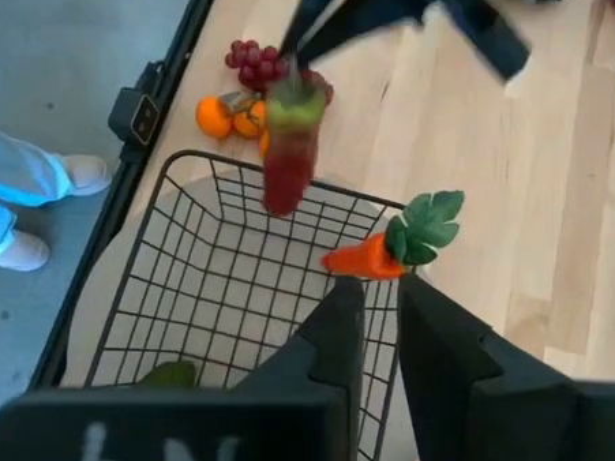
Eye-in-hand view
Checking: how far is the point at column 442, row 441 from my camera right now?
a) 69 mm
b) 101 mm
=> a) 69 mm
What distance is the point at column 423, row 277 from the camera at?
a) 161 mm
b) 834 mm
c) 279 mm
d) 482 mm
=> d) 482 mm
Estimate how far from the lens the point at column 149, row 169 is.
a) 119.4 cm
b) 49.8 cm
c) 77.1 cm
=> b) 49.8 cm
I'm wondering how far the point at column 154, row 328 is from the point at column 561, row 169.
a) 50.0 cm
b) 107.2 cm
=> a) 50.0 cm
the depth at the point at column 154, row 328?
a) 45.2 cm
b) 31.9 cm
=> a) 45.2 cm
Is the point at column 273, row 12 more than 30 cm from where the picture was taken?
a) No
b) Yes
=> b) Yes
